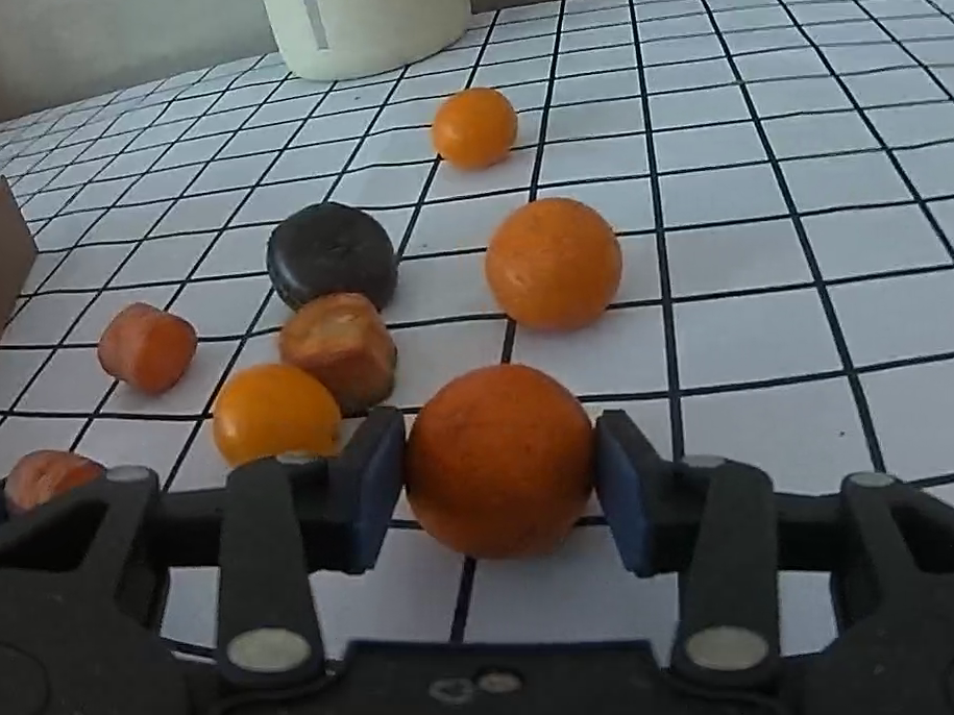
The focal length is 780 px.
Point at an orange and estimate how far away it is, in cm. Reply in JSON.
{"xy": [499, 459], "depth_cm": 12.1}
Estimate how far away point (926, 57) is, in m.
0.346
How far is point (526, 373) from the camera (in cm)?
13.4
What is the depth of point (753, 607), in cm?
6.3
